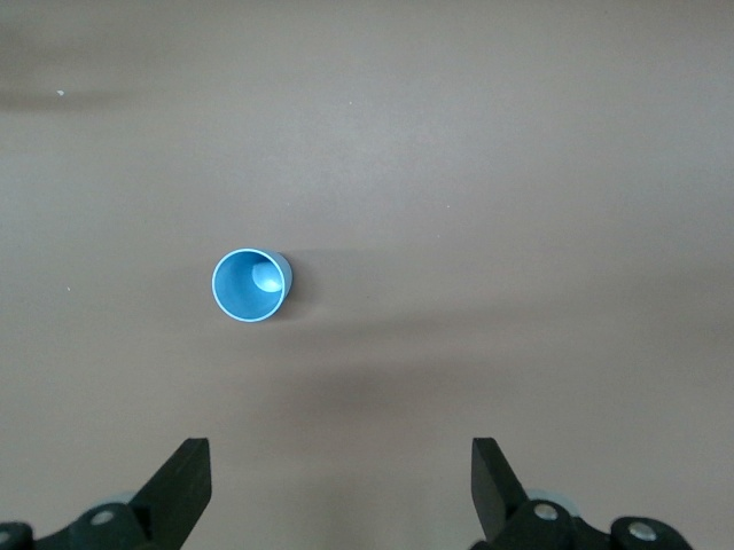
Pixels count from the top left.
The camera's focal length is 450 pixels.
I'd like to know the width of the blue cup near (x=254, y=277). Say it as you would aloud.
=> eighty-four millimetres
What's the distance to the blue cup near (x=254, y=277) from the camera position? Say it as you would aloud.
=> five hundred seventy-five millimetres
